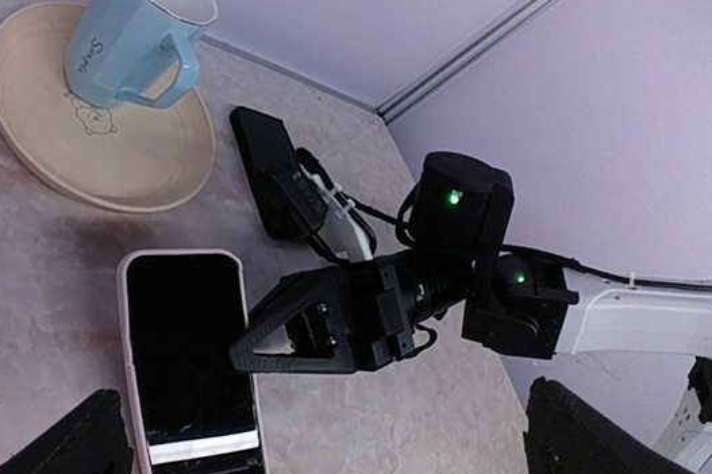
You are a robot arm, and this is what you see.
Distance from the claw tips to the phone @ x=181, y=305 is estimated at 17 cm.
